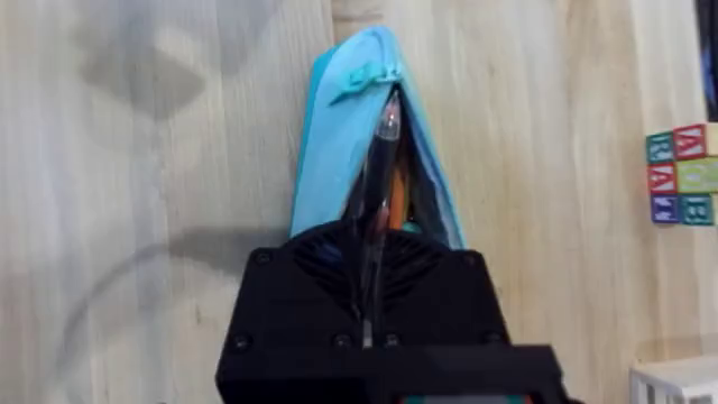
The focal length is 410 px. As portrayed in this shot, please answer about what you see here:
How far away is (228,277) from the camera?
1.026 ft

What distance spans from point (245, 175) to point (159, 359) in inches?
5.82

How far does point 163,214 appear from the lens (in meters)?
0.30

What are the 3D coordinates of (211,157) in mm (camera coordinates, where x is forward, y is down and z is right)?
(314, -29, -116)

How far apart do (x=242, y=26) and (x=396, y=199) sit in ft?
0.60

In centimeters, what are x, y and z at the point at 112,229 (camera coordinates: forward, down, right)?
(29.4, 2.4, -18.0)

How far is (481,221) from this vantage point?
0.37 m

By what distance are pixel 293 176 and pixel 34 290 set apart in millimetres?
193

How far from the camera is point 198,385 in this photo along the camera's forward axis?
0.998ft

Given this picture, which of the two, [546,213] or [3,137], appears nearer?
[3,137]

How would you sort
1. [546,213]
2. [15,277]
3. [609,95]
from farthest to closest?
[609,95]
[546,213]
[15,277]

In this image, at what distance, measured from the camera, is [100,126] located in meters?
0.29

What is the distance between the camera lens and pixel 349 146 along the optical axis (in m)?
0.25

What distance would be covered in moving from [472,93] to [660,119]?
223 mm

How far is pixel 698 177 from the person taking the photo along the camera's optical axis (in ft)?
1.25

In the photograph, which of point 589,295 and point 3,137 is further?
point 589,295

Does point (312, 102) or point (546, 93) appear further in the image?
point (546, 93)

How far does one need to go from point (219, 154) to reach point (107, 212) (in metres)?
0.09

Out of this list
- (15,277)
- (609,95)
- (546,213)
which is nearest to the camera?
(15,277)

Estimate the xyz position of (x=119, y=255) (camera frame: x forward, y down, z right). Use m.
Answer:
(0.294, 0.043, -0.175)

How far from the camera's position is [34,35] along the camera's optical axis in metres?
0.29

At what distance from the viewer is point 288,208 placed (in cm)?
32.7

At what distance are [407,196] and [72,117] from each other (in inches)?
9.81
